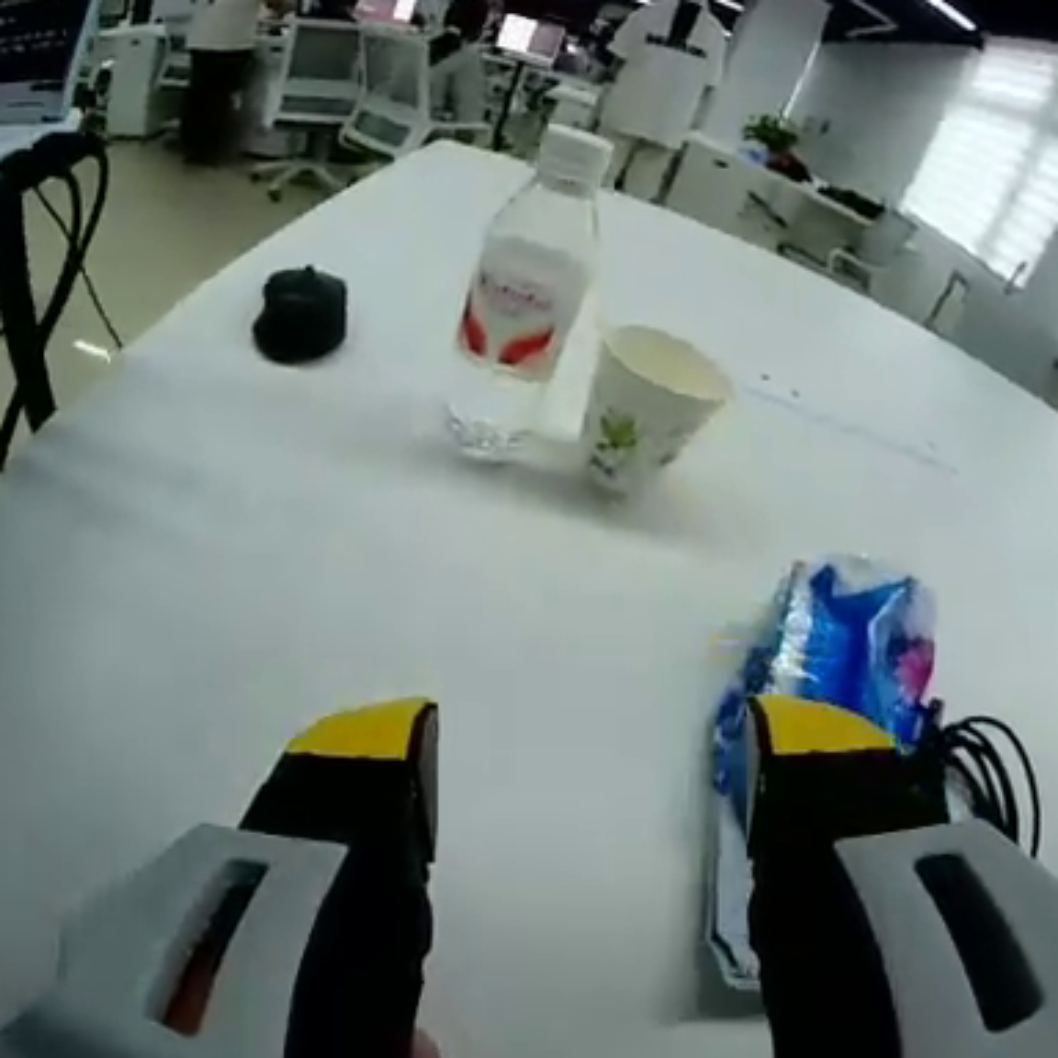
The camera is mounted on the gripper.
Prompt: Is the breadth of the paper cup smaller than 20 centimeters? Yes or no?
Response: Yes.

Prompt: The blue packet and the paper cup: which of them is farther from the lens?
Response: paper cup

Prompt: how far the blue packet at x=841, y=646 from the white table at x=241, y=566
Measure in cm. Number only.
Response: 27.2

